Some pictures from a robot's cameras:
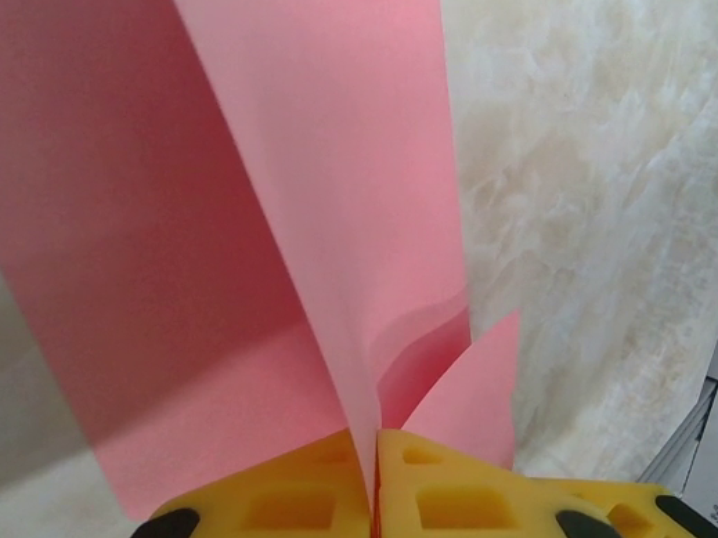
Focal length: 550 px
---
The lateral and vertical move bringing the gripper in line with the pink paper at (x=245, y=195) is 23mm to the left and 39mm up.
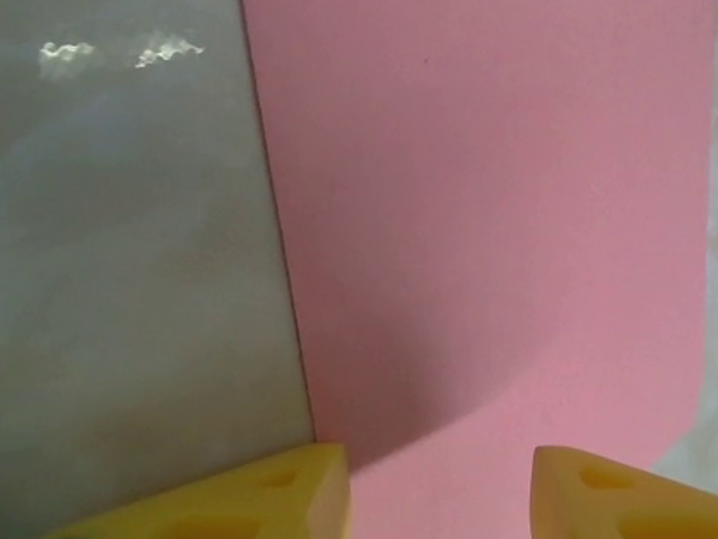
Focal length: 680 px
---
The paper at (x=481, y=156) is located 46mm from the end effector's fingertips.
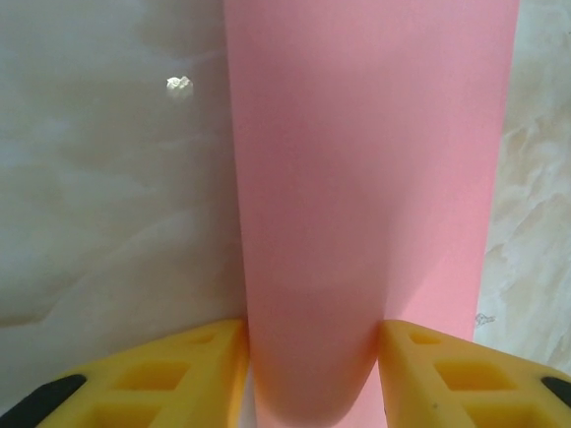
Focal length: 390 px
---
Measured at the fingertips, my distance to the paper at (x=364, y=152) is 46mm.
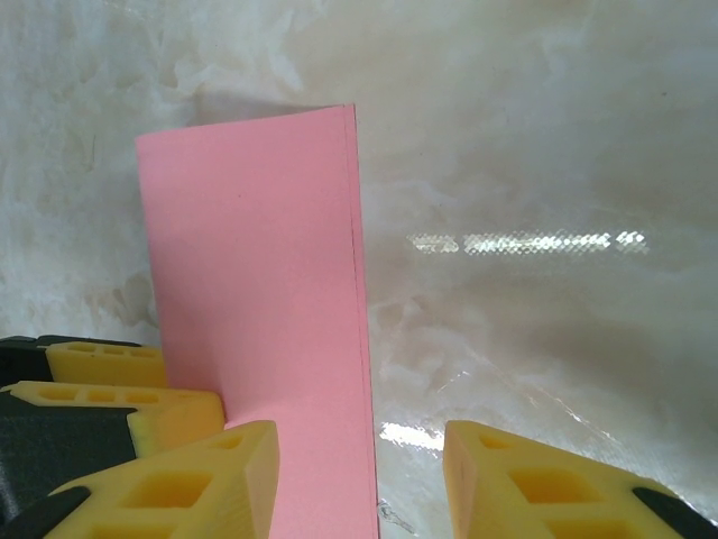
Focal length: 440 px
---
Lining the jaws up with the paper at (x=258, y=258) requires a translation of 35mm to the left and 11mm up.
